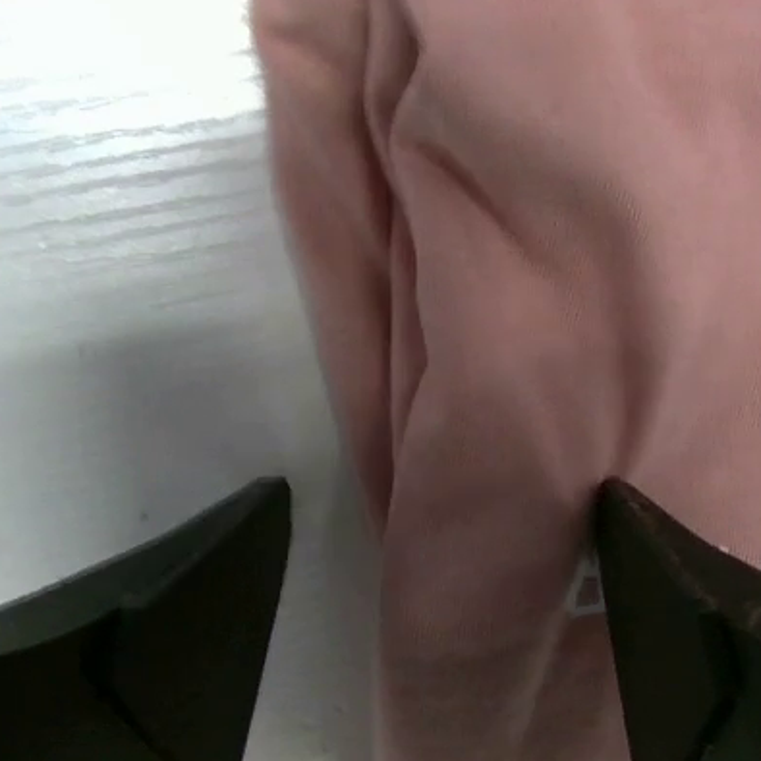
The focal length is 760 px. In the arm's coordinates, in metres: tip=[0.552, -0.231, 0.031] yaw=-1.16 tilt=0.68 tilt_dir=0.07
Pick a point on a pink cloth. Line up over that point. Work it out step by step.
Pink cloth: pixel (723, 226)
Spot straight below the gripper: (439, 498)
Offset right in the image ~ 0.046 m
Offset up in the image ~ 0.052 m
Image right, in the arm's axes = (cos(yaw), sin(yaw)) = (cos(-1.16), sin(-1.16)) = (0.399, -0.917)
Image up, in the arm's axes = (-sin(yaw), cos(yaw)) = (0.917, 0.399)
Move = offset right * image right + offset up * image up = 0.046 * (0.399, -0.917) + 0.052 * (0.917, 0.399) = (0.066, -0.021) m
Target = tip + move = (0.552, -0.231) + (0.066, -0.021) = (0.618, -0.252) m
Distance to move = sqrt(0.066**2 + (-0.021)**2) = 0.069 m
Lined up before moving (within 0.02 m)? 0.069 >= 0.02, so no
